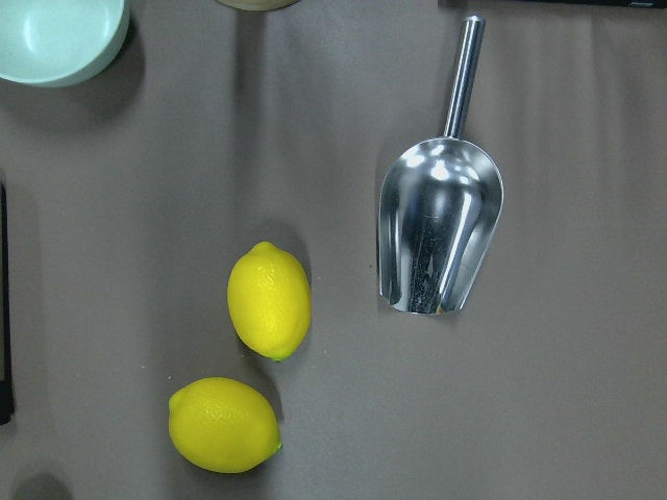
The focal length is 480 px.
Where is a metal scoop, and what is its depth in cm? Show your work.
Location: (441, 197)
Endpoints: (404, 152), (501, 182)
Span in the image = √((501 - 404)² + (182 - 152)²) = 102 px
Physical span ≈ 8.0 cm
Distance from the camera = focal length · physical span / span in the image = 480 · 8.0 / 102 = 37.6 cm
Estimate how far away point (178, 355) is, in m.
0.412
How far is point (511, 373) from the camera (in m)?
0.420
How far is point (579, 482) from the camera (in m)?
0.420
